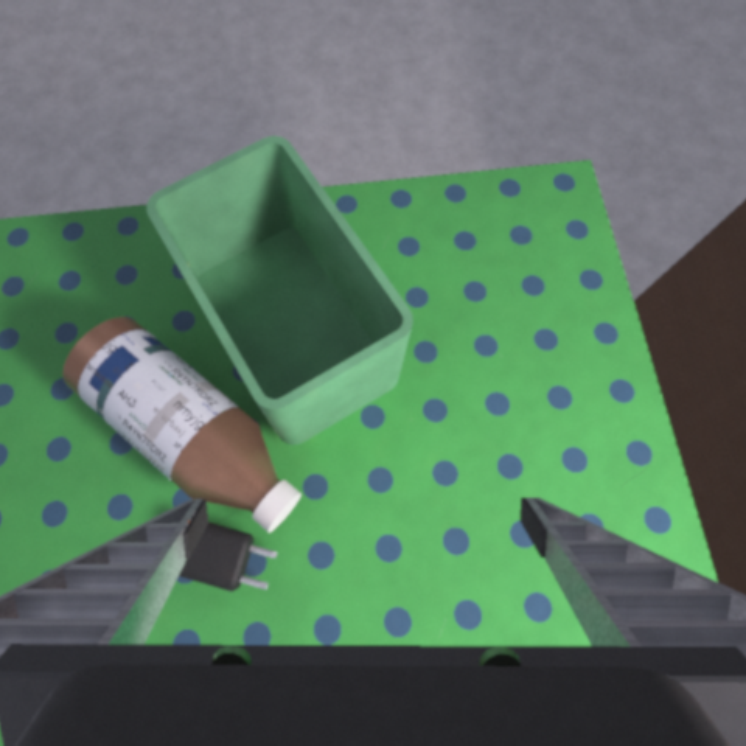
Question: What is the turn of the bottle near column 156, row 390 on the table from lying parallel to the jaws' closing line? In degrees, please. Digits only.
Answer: 40

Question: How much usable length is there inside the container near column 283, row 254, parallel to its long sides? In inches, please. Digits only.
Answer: 5.8

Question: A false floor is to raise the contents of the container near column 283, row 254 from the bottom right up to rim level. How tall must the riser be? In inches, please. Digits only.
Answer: 3.7

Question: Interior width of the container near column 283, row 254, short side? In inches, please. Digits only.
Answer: 3.4

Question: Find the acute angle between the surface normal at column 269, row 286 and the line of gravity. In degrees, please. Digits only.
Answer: 0

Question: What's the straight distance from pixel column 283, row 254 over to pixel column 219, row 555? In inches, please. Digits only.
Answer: 8.8

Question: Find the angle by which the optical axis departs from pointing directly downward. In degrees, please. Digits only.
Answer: 19

